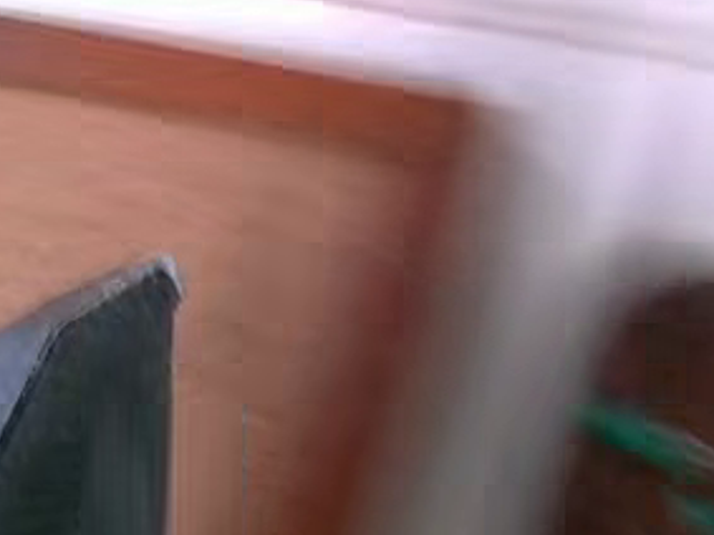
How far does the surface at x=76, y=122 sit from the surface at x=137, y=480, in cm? approx 13.9 cm
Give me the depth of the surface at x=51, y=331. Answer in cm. Somewhere near 7.9 cm.
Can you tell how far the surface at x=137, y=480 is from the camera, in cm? It's 8.8 cm away.
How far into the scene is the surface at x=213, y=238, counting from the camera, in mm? Estimated at 193 mm.
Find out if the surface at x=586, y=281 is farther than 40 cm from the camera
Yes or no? no
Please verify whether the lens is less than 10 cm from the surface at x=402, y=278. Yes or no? no
